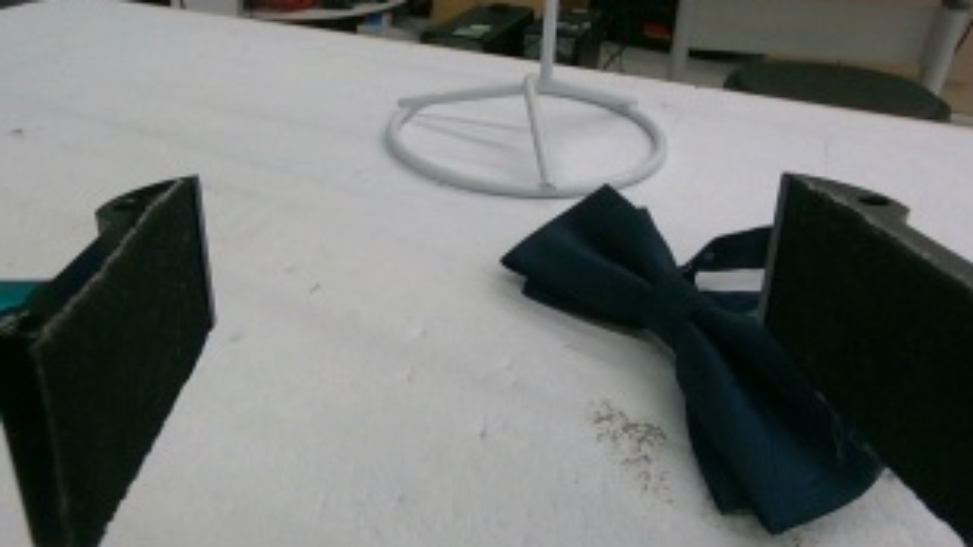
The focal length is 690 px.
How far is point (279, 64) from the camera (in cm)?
45.2
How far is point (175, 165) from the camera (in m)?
0.315
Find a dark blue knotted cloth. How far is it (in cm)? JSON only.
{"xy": [788, 463], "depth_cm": 14.8}
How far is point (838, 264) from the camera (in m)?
0.087
